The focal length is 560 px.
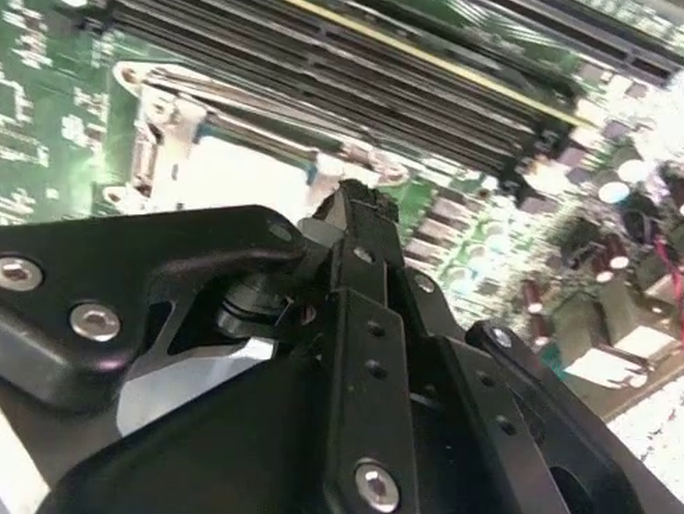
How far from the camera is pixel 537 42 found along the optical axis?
15.7 cm

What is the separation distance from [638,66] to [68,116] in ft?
0.59

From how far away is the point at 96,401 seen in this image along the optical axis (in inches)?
2.69

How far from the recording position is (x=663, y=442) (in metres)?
0.20

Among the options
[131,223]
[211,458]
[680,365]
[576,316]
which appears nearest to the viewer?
[211,458]

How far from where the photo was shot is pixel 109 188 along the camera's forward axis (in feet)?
0.69

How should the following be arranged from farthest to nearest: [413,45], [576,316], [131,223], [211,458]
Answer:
[576,316] → [413,45] → [131,223] → [211,458]

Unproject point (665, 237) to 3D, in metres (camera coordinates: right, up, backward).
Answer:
(0.116, 0.007, -0.201)

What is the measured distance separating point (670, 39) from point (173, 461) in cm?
16.5

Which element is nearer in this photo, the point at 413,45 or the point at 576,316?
the point at 413,45

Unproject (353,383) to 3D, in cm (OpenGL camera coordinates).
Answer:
(0.1, -1.7, -7.6)

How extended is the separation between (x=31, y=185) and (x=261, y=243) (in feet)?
0.52

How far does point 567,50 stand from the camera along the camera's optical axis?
158 millimetres

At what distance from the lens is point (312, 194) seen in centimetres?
19.5

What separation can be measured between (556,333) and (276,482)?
0.19 metres

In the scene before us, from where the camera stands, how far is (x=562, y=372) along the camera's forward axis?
0.802ft

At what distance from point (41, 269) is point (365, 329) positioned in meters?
0.05

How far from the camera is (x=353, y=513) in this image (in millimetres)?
59

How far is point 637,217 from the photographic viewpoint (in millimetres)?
183

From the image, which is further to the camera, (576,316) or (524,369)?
(576,316)

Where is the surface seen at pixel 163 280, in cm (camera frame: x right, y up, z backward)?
(-2.7, -0.4, -8.4)

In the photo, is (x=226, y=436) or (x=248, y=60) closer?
(x=226, y=436)

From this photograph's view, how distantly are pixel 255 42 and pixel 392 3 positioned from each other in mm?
41
